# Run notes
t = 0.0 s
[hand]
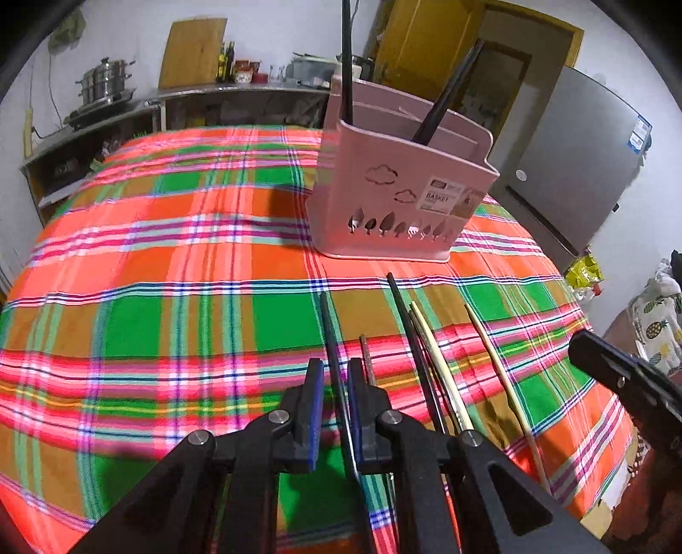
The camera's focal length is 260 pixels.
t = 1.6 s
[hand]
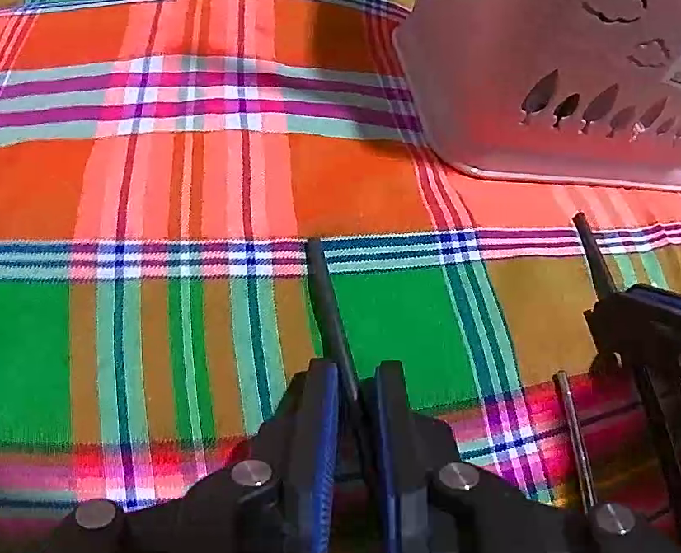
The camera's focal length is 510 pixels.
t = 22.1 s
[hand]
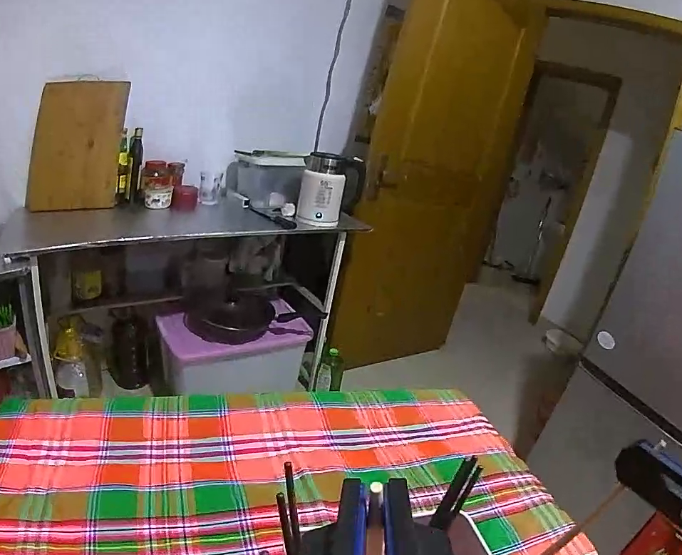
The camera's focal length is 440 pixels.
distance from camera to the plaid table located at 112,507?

0.364m

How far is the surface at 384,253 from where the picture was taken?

1.802m

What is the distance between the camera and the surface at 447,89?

1.627m

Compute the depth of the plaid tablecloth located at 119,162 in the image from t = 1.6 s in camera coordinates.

0.142m

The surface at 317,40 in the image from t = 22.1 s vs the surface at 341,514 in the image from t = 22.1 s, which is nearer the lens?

the surface at 341,514 in the image from t = 22.1 s

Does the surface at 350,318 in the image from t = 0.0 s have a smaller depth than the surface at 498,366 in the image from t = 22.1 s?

yes

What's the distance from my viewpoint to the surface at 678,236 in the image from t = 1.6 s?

0.181m

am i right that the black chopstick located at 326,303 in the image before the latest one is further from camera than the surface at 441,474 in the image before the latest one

yes

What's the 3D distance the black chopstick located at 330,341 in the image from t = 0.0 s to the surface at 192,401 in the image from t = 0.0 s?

0.093m

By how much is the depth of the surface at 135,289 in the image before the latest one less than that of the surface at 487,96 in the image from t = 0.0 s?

2.283m

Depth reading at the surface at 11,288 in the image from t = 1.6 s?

0.116m

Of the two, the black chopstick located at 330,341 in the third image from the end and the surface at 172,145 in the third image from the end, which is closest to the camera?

the black chopstick located at 330,341 in the third image from the end

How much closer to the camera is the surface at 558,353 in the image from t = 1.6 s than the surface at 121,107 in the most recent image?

1.124m

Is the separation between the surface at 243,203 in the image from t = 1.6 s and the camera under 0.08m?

no

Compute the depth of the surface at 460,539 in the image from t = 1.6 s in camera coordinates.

0.071m

